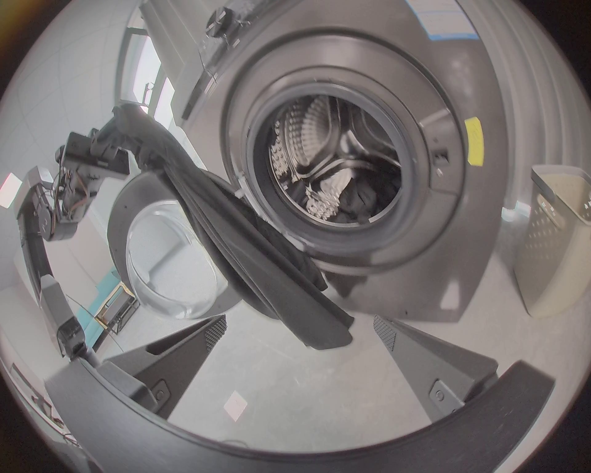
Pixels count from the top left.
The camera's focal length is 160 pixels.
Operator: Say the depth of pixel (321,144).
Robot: Roughly 48.7 centimetres
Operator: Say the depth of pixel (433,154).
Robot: Roughly 15.0 centimetres
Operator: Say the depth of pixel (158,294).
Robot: Roughly 35.3 centimetres
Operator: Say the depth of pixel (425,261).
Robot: Roughly 24.5 centimetres
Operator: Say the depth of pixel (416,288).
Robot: Roughly 29.6 centimetres
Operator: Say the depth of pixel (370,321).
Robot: Roughly 46.1 centimetres
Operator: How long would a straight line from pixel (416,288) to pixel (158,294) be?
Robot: Roughly 67.4 centimetres
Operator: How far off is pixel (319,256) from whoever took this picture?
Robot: Roughly 40.4 centimetres
